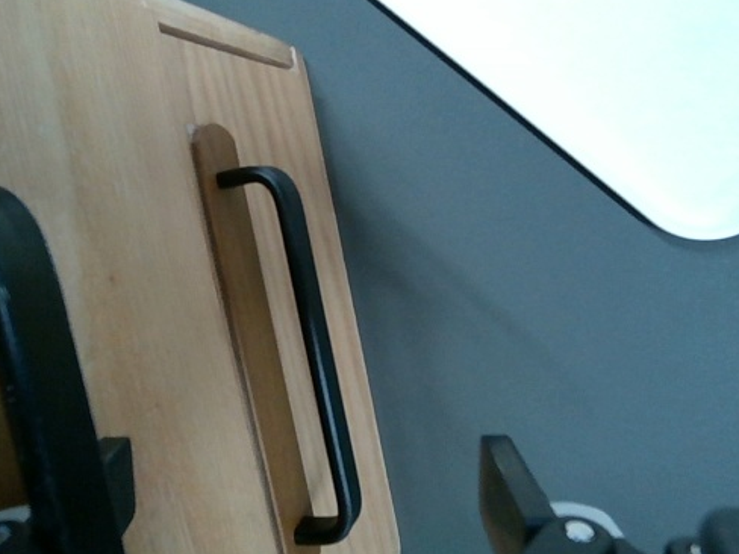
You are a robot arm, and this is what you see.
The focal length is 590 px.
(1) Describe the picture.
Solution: A light wooden panel with a curved black handle lies against a plain grey surface, with a bright white rounded corner at the upper right and dark gripper parts at the edges.
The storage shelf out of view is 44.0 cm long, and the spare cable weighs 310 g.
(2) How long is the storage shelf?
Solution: The storage shelf is 44.0 cm long.
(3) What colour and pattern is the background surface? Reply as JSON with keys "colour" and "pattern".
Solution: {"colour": "grey", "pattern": "plain"}
(4) What distance is the spot at (31, 444) from the camera at?
Solution: 10.9 centimetres
(5) Quick one: depth of the grey table seen at (529, 291)?
Solution: 34.3 centimetres
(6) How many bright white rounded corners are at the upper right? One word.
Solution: One
(7) Of the two, the spot at (211, 168) and the spot at (654, 374), which one is farther back?
Solution: the spot at (654, 374)
